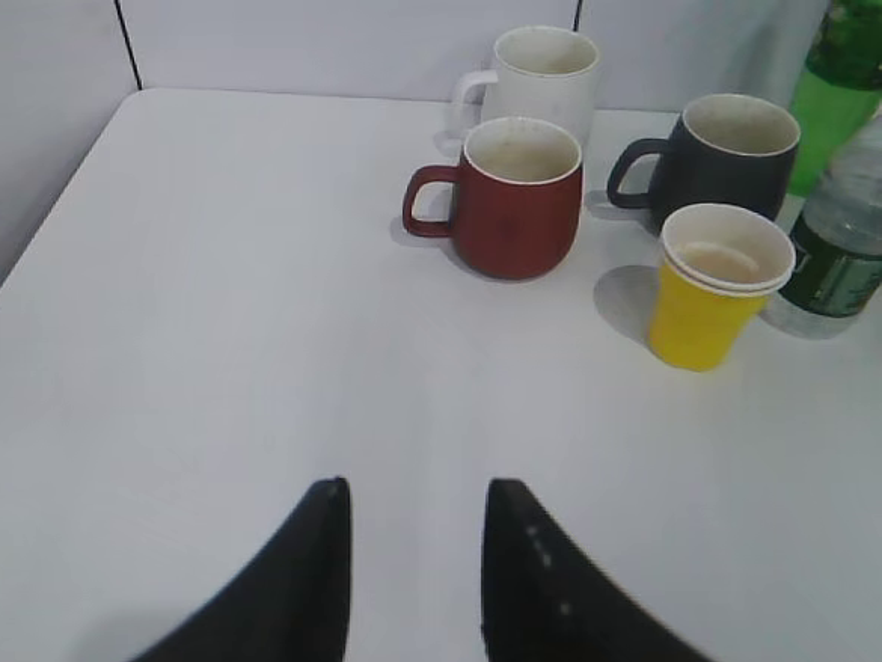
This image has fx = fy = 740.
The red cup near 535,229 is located 14.7 in from the end effector's fingertips.
